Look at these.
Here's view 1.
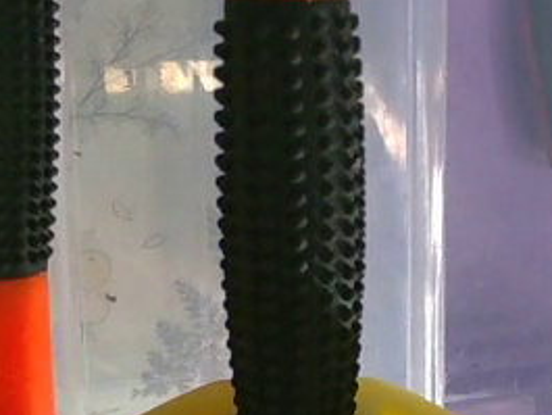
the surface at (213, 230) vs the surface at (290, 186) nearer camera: surface at (290, 186)
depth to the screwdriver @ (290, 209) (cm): 8
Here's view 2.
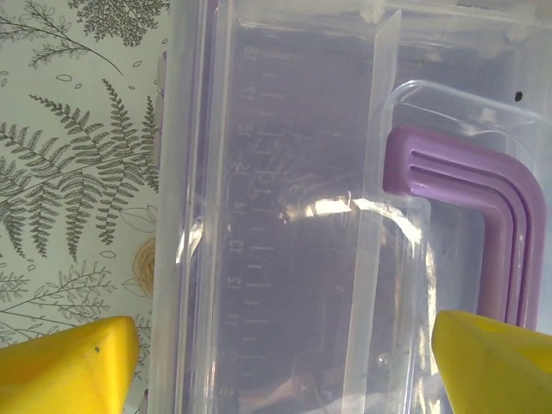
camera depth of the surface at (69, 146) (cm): 20
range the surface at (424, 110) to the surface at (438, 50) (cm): 4
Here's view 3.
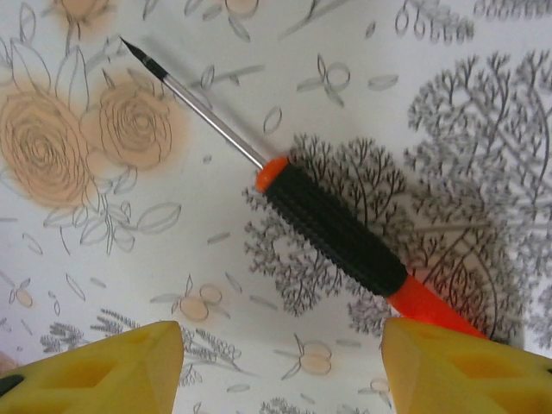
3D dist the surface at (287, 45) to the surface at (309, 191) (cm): 4
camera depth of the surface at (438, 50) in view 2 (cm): 22
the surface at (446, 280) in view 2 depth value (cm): 22
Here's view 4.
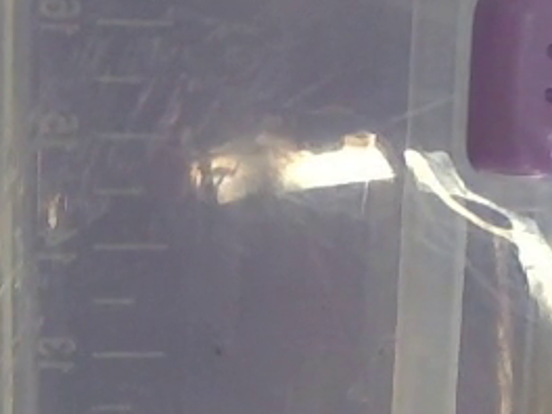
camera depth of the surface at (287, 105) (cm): 19
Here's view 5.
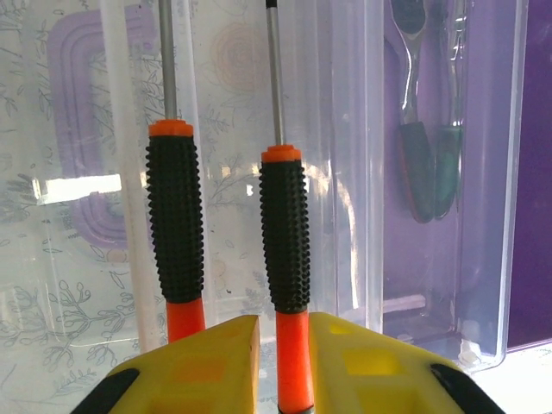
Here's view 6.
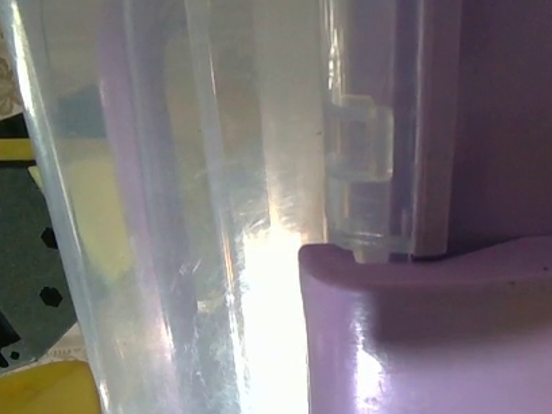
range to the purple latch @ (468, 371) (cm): 8
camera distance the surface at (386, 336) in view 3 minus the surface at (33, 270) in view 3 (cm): -5
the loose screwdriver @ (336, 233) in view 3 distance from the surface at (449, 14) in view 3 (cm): 6
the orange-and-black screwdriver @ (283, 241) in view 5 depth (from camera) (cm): 9
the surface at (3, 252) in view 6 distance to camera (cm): 14
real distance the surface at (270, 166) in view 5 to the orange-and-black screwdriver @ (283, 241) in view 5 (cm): 2
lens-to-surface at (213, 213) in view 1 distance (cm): 23
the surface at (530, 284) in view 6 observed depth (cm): 8
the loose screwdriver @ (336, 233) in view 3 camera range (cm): 9
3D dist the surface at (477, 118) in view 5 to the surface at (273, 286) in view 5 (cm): 23
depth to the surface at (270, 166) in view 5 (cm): 9
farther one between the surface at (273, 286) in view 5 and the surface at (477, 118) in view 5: surface at (477, 118) in view 5
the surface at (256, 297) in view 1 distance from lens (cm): 8
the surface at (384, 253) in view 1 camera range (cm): 24
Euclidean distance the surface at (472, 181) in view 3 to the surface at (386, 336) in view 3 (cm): 5
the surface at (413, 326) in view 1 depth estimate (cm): 25
